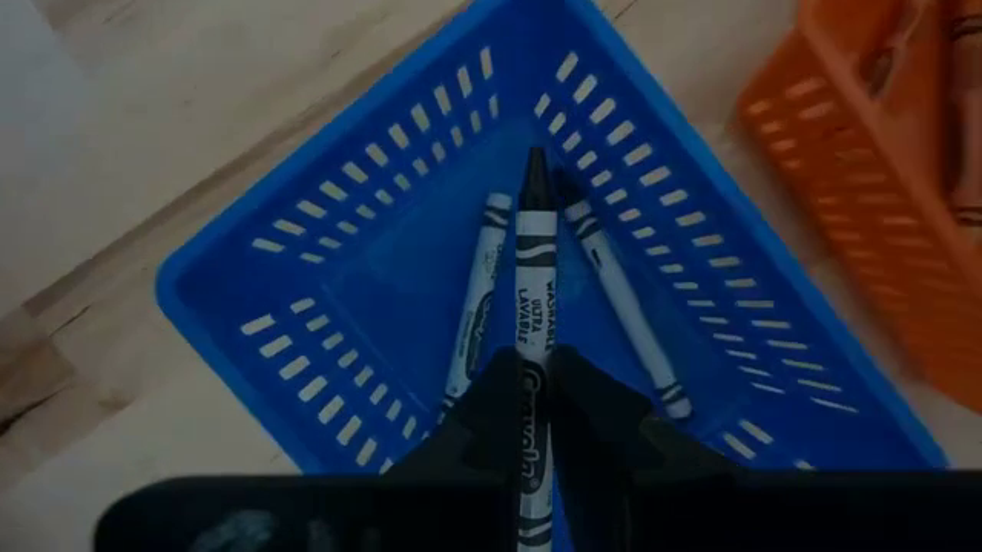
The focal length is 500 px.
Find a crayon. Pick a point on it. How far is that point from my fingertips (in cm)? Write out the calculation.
Where the fingertips would meet: pixel (540, 367), depth ≈ 11.0 cm
Crayon: pixel (585, 223), depth ≈ 16.0 cm
Ahead = object depth - fingertip depth = 16.0 - 11.0 = 5.0 cm
Right of the fingertips ≈ 1.9 cm
Down from the fingertips ≈ -3.8 cm
Straight-line distance = sqrt(ahead^2 + right^2 + down^2) = sqrt(5.0^2 + 1.9^2 + (-3.8)^2) = 6.6 cm
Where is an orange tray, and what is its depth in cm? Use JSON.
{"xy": [840, 115], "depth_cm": 11.7}
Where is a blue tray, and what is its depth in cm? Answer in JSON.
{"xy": [312, 289], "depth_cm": 15.9}
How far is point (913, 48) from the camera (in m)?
0.16
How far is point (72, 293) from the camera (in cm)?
16.4
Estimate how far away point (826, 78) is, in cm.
11.3
